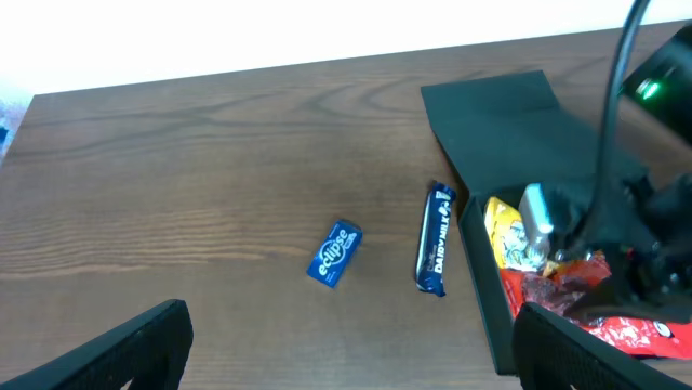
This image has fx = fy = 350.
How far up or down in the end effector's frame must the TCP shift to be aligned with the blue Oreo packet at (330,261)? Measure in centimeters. You'd move 19.0 centimeters down.
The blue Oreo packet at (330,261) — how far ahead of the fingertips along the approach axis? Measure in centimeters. About 28.0 centimeters along the axis.
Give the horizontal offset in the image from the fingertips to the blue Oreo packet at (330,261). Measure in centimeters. Probably 2.2 centimeters left.
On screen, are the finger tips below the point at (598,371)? No.
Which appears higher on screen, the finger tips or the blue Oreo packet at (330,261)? In the camera image, the blue Oreo packet at (330,261) appears higher than the finger tips.
